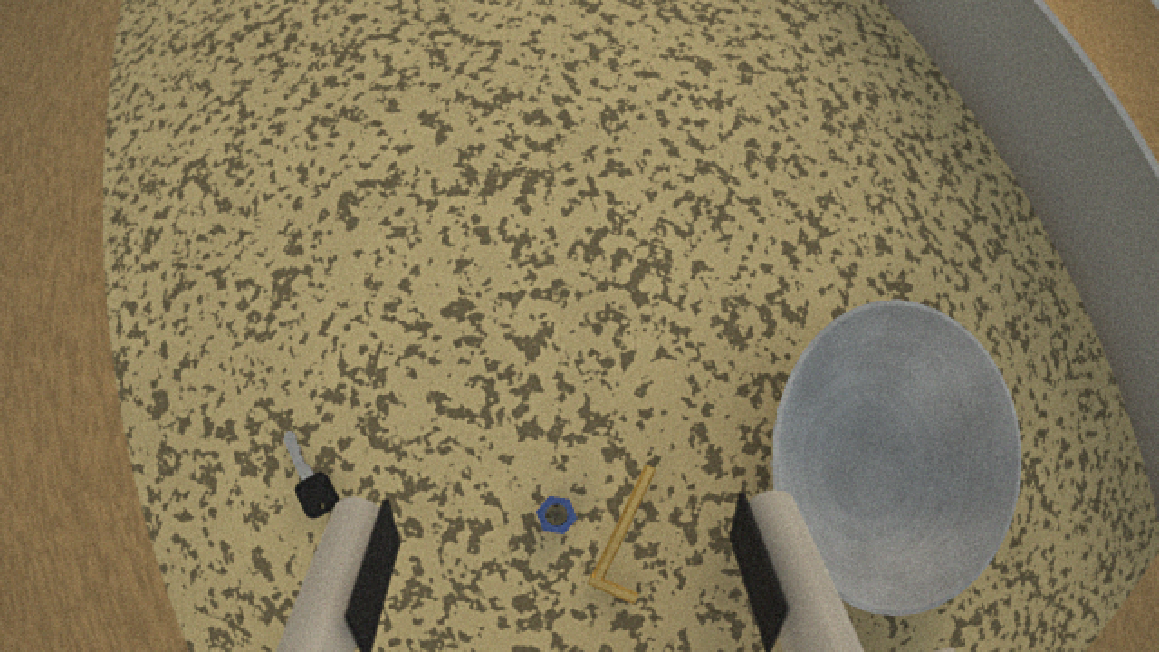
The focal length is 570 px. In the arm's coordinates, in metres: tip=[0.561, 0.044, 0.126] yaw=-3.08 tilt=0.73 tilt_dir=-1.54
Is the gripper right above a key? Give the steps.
Key: pixel (310, 484)
Going straight down, the gripper lands at: (554, 505)
Offset right in the picture: about -0.142 m
Offset up in the picture: about 0.008 m
Picture right, in the arm's axes = (cos(yaw), sin(yaw)) = (cos(-3.08), sin(-3.08)) = (-0.998, -0.062)
Picture up, in the arm's axes = (-sin(yaw), cos(yaw)) = (0.062, -0.998)
Move = offset right * picture right + offset up * picture up = -0.142 * (-0.998, -0.062) + 0.008 * (0.062, -0.998) = (0.142, 0.001) m
Goal = tip + move = (0.561, 0.044) + (0.142, 0.001) = (0.703, 0.045) m
Distance to move = sqrt(0.142^2 + 0.001^2) = 0.142 m
Lined up (within 0.02 m)? 0.142 >= 0.02, so no
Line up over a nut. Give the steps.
Nut: pixel (556, 527)
Going straight down, the gripper lands at: (554, 505)
Offset right in the picture: about 0.000 m
Offset up in the picture: about -0.012 m
Picture right, in the arm's axes = (cos(yaw), sin(yaw)) = (cos(-3.08), sin(-3.08)) = (-0.998, -0.062)
Picture up, in the arm's axes = (-sin(yaw), cos(yaw)) = (0.062, -0.998)
Move = offset right * picture right + offset up * picture up = 0.000 * (-0.998, -0.062) + (-0.012) * (0.062, -0.998) = (-0.001, 0.012) m
Goal = tip + move = (0.561, 0.044) + (-0.001, 0.012) = (0.560, 0.056) m
Distance to move = sqrt((-0.001)^2 + 0.012^2) = 0.012 m
Lined up already (within 0.02 m)? 0.012 < 0.02, so yes
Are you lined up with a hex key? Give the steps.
Hex key: pixel (616, 540)
Going straight down, the gripper lands at: (554, 505)
Offset right in the picture: about 0.033 m
Offset up in the picture: about -0.020 m
Picture right, in the arm's axes = (cos(yaw), sin(yaw)) = (cos(-3.08), sin(-3.08)) = (-0.998, -0.062)
Picture up, in the arm's axes = (-sin(yaw), cos(yaw)) = (0.062, -0.998)
Move = offset right * picture right + offset up * picture up = 0.033 * (-0.998, -0.062) + (-0.020) * (0.062, -0.998) = (-0.034, 0.018) m
Goal = tip + move = (0.561, 0.044) + (-0.034, 0.018) = (0.527, 0.062) m
Distance to move = sqrt((-0.034)^2 + 0.018^2) = 0.038 m
Lined up (within 0.02 m)? 0.038 >= 0.02, so no
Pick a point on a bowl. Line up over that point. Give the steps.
Bowl: pixel (899, 455)
Going straight down, the gripper lands at: (554, 505)
Offset right in the picture: about 0.216 m
Offset up in the picture: about 0.016 m
Picture right, in the arm's axes = (cos(yaw), sin(yaw)) = (cos(-3.08), sin(-3.08)) = (-0.998, -0.062)
Picture up, in the arm's axes = (-sin(yaw), cos(yaw)) = (0.062, -0.998)
Move = offset right * picture right + offset up * picture up = 0.216 * (-0.998, -0.062) + 0.016 * (0.062, -0.998) = (-0.215, -0.029) m
Goal = tip + move = (0.561, 0.044) + (-0.215, -0.029) = (0.346, 0.015) m
Distance to move = sqrt((-0.215)^2 + (-0.029)^2) = 0.217 m
Lined up already (within 0.02 m)? 0.217 >= 0.02, so no
